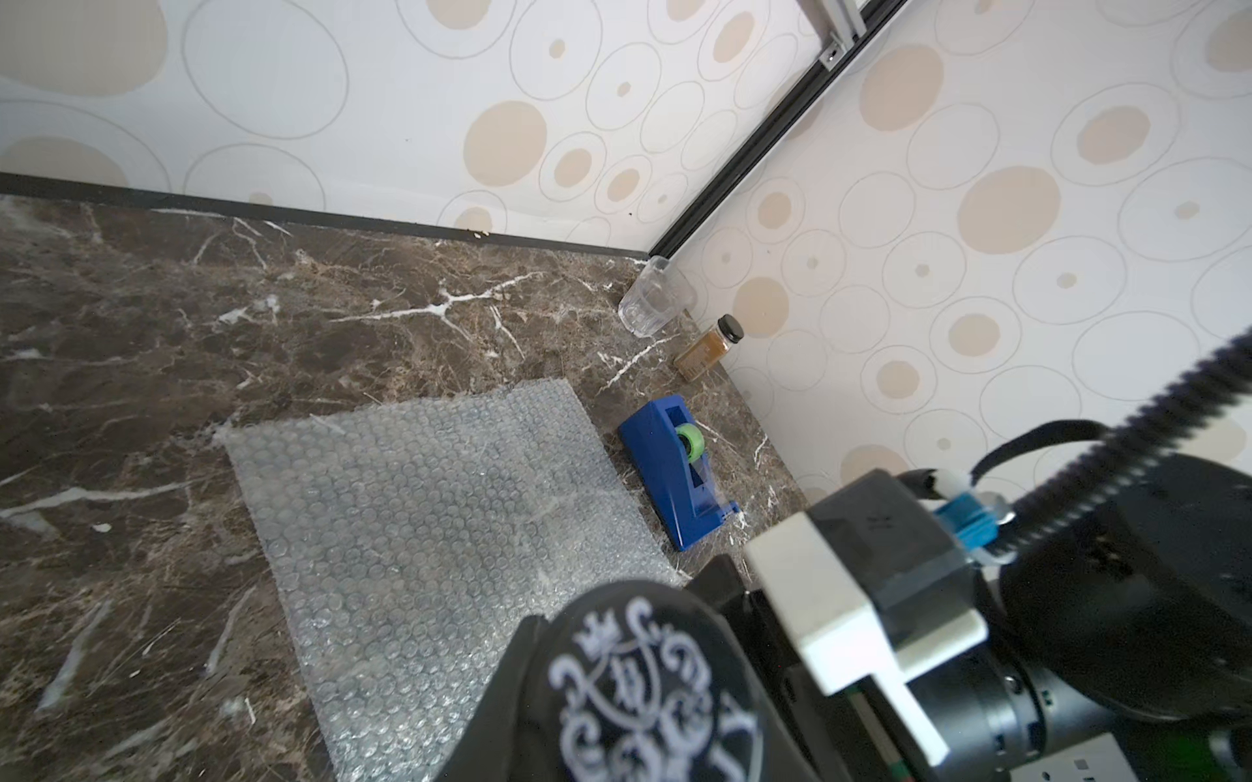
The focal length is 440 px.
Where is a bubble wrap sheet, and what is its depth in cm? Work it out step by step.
Location: (441, 517)
Edge pixels: (287, 619), (635, 504)
Span in the image = sqrt((635 - 287)**2 + (619 - 504)**2) = 367 px
Actual span ~ 30.6 cm
Distance from the camera = focal length * actual span / span in the image = 440 * 30.6 / 367 = 36.7 cm
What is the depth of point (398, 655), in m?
0.282
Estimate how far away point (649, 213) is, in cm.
78.4
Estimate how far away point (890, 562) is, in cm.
10.4
